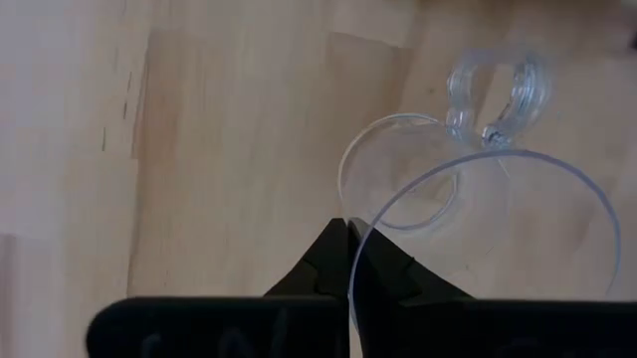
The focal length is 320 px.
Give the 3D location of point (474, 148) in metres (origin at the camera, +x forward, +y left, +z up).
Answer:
(0.201, -0.096, 0.021)

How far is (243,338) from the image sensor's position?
36 millimetres

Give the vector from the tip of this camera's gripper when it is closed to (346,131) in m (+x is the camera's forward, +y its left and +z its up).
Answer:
(0.085, -0.005, 0.050)

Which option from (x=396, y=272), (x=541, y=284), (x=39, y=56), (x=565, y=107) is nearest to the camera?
(x=396, y=272)

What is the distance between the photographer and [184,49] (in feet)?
0.591

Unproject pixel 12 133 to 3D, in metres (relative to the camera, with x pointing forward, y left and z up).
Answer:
(0.186, 0.180, 0.028)

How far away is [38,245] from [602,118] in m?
0.364

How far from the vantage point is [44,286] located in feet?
0.681

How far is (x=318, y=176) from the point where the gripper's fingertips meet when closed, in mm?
94

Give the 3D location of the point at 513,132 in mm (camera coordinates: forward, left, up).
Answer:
(199, -120, 31)

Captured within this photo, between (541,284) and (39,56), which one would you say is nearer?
(39,56)

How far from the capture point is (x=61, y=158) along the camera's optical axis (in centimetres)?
19.0

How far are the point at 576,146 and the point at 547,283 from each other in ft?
0.319

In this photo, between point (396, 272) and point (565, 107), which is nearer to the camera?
point (396, 272)

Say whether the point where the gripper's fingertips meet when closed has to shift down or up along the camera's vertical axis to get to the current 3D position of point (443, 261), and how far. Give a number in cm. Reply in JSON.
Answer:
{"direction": "down", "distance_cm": 3.4}

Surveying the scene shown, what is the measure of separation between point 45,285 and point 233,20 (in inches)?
8.14

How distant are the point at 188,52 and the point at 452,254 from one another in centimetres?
20.7

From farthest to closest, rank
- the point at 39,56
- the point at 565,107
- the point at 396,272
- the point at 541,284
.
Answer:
1. the point at 541,284
2. the point at 565,107
3. the point at 39,56
4. the point at 396,272

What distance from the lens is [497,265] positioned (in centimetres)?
22.0

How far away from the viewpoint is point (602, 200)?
213mm

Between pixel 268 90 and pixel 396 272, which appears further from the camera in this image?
pixel 268 90

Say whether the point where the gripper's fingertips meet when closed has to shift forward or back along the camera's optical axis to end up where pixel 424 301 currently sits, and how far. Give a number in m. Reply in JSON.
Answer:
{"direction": "back", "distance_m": 0.054}

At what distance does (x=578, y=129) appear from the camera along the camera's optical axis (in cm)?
20.1

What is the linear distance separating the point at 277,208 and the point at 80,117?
0.414 feet

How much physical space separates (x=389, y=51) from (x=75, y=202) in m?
0.210

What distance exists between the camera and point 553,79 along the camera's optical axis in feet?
0.634

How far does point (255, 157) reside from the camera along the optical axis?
0.195 m
